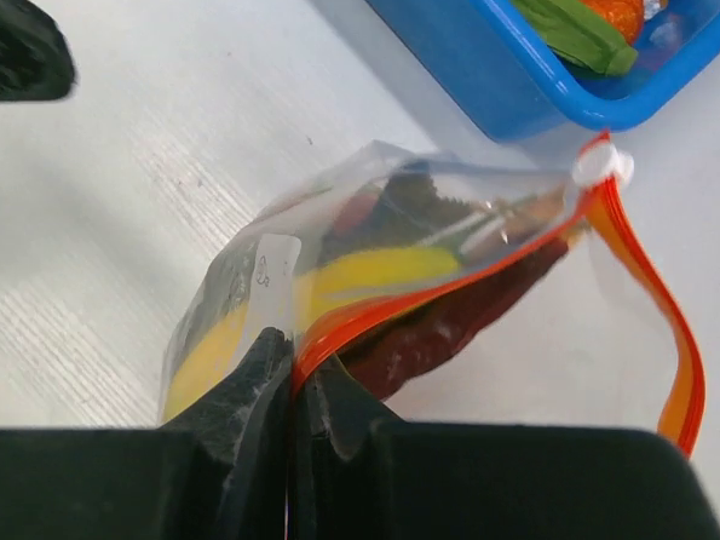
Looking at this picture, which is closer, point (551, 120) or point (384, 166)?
point (551, 120)

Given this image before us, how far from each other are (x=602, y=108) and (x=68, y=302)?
355 millimetres

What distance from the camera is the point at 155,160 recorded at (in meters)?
0.365

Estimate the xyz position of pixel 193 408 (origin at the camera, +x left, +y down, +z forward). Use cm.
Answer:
(2.8, 2.3, 8.4)

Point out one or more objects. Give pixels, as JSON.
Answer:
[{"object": "pale slider", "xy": [600, 165]}]

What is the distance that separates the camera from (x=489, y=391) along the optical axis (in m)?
0.405

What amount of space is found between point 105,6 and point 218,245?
200mm

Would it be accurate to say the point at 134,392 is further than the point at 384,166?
No

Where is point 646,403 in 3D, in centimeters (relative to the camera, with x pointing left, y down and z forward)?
(-22.4, 10.5, 43.5)

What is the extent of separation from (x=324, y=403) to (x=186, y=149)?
0.329m

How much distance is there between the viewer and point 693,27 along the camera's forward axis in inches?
14.14

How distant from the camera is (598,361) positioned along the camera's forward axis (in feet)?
1.409

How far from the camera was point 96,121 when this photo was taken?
35.8 cm

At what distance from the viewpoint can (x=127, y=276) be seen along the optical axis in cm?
35.0

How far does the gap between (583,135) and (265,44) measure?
26.9 centimetres

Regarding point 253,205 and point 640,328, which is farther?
point 640,328

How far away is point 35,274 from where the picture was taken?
33.6 centimetres

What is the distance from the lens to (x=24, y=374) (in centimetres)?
32.7
